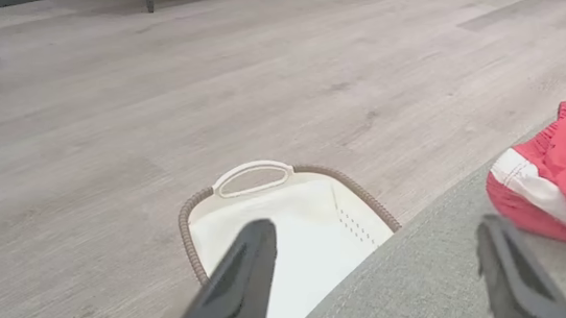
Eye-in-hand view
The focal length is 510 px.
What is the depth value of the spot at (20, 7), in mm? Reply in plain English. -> In camera coordinates, the spot at (20, 7) has a depth of 1933 millimetres.
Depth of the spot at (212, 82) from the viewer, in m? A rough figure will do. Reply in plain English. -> The depth of the spot at (212, 82) is 1.39 metres.
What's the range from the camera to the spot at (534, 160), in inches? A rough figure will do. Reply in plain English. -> In camera coordinates, the spot at (534, 160) has a depth of 11 inches.
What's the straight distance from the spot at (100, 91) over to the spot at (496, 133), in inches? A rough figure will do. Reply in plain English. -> The spot at (100, 91) and the spot at (496, 133) are 38 inches apart.
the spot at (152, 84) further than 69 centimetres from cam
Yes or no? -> Yes
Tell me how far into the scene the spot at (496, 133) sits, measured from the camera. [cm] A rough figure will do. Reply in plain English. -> The distance between the lens and the spot at (496, 133) is 112 centimetres.
